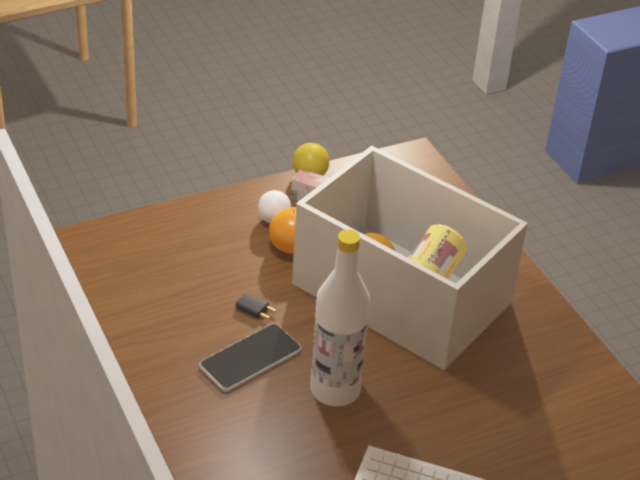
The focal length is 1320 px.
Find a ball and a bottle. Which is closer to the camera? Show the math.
Ball: pixel (272, 204), depth ~ 223.4 cm
Bottle: pixel (340, 328), depth ~ 185.6 cm
Comparison: 185.6 < 223.4
Answer: bottle
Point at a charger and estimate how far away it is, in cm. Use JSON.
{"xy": [253, 306], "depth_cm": 209.4}
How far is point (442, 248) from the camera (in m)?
2.02
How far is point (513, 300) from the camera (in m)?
2.16
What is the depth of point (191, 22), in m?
4.22
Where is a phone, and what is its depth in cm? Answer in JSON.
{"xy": [250, 357], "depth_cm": 201.7}
